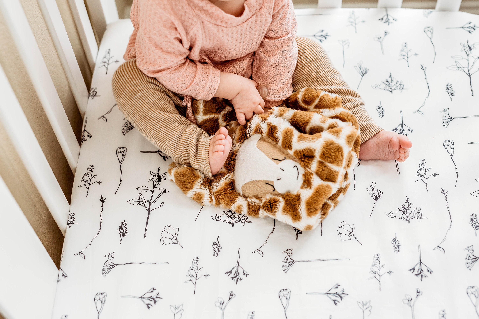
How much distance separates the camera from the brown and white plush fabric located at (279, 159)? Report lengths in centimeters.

Its depth is about 94 centimeters.

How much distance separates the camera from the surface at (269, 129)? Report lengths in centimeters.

Its depth is about 96 centimeters.

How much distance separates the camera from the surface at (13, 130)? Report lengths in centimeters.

Its depth is about 81 centimeters.

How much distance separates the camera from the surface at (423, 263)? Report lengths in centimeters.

Its depth is about 87 centimeters.

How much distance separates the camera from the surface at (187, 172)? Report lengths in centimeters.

Its depth is about 96 centimeters.

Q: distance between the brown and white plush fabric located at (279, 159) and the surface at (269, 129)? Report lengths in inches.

Close to 2 inches.

